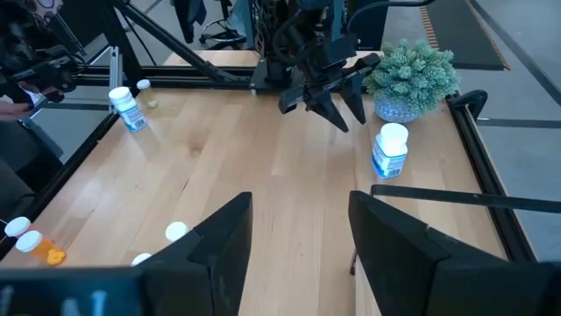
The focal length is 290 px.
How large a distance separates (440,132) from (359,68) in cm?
21.0

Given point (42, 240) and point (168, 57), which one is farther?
point (168, 57)

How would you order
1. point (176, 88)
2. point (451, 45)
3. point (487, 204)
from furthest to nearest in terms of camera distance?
1. point (451, 45)
2. point (176, 88)
3. point (487, 204)

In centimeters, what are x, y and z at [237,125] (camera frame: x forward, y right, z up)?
(58.5, -8.8, 7.1)

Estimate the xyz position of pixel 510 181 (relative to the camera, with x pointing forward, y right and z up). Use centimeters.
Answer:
(144.5, 120.0, -11.4)

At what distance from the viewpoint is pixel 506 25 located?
102.15 inches

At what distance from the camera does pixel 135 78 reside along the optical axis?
2.234 feet

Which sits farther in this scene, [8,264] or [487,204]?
[8,264]

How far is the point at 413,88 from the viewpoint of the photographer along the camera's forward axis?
0.471 m

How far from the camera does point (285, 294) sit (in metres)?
0.351

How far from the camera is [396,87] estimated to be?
473 millimetres

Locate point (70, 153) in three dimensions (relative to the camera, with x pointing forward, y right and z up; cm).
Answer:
(55.4, -41.6, 1.2)

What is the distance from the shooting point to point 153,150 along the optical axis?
0.550 meters

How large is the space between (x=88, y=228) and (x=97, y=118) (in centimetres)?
29.4

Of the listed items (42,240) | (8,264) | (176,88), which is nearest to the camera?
(42,240)

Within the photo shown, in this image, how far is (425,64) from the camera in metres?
0.464

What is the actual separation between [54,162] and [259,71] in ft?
1.509

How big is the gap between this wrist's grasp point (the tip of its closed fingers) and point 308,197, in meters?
0.348

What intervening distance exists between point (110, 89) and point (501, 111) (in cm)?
219.6

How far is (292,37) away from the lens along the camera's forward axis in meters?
0.441

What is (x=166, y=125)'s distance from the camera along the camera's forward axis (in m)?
0.599

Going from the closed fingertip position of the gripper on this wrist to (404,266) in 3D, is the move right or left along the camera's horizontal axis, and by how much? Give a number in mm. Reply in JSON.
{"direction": "right", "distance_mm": 22}

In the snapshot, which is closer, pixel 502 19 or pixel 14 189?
pixel 14 189

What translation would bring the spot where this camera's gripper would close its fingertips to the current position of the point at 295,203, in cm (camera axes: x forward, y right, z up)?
(33.7, 1.5, -5.1)

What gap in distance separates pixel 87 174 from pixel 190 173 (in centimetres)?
20.0

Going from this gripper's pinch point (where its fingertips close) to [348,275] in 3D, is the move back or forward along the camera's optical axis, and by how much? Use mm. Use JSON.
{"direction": "forward", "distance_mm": 253}

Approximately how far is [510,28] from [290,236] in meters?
3.275
